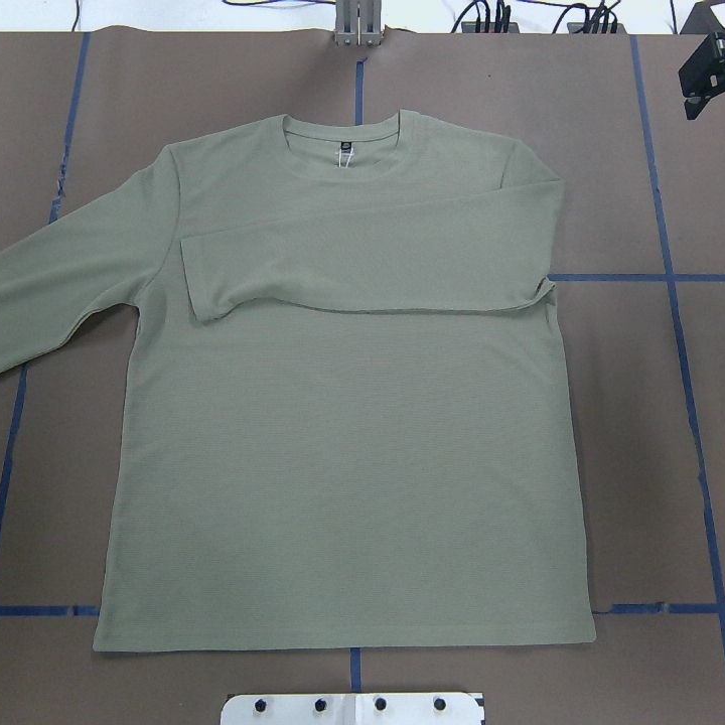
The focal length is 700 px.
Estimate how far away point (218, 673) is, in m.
0.73
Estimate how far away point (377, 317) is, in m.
0.88
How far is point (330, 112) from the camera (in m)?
0.99
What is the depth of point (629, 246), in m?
0.92
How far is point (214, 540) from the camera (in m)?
0.78
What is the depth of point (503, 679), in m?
0.73
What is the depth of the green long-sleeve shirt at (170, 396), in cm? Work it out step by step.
Real span ≈ 63.5 cm
Edge pixels: (165, 144), (176, 649)
Apparent span = √((176 − 165)² + (649 − 144)²) = 505 px
Depth = focal length × real span / apparent span = 700 × 63.5 / 505 = 88.0 cm
